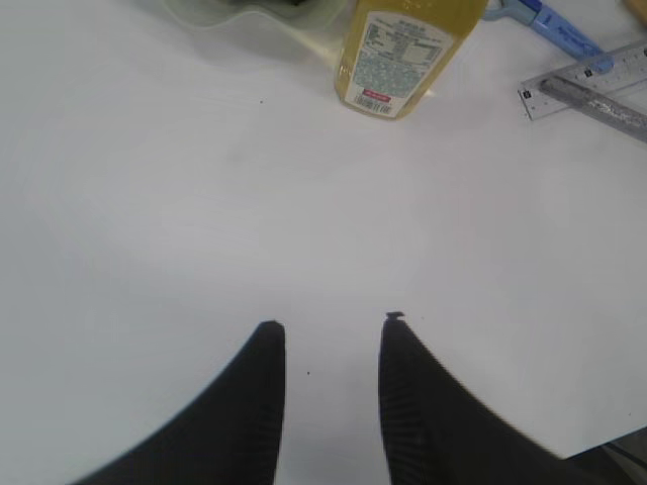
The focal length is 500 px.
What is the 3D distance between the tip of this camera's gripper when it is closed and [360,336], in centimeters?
21.8

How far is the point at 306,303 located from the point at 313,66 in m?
0.165

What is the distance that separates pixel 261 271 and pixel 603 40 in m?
0.304

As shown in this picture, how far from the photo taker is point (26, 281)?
31.6 cm

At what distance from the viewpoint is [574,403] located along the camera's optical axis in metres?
0.343

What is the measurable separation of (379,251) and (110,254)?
0.177 m

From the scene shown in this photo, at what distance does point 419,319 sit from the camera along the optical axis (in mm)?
338

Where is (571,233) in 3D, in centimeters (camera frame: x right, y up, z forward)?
(17.6, -0.5, 35.6)

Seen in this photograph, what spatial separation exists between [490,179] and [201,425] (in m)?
0.317

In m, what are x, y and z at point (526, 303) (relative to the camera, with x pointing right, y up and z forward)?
(0.140, -0.054, 0.347)

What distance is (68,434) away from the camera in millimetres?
309

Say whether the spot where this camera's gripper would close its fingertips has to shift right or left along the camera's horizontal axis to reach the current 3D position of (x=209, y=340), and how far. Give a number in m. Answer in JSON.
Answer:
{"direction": "left", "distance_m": 0.076}

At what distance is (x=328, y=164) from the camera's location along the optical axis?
34.3cm

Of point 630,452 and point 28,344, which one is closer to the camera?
point 28,344

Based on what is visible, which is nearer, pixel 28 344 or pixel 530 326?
pixel 28 344

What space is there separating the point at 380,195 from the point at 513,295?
0.115 meters

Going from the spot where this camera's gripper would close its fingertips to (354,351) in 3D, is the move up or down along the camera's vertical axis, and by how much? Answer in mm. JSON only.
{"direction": "down", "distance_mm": 51}

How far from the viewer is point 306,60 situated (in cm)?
35.0

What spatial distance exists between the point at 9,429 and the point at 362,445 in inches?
8.62

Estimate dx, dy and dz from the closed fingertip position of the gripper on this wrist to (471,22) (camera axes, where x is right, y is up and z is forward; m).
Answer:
(0.065, 0.125, 0.107)

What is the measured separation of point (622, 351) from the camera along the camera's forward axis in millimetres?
351

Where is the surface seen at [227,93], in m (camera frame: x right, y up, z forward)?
(-0.066, 0.091, 0.341)

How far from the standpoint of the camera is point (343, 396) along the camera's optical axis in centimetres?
32.8

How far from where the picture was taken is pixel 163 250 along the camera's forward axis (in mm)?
326

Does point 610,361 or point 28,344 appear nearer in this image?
point 28,344
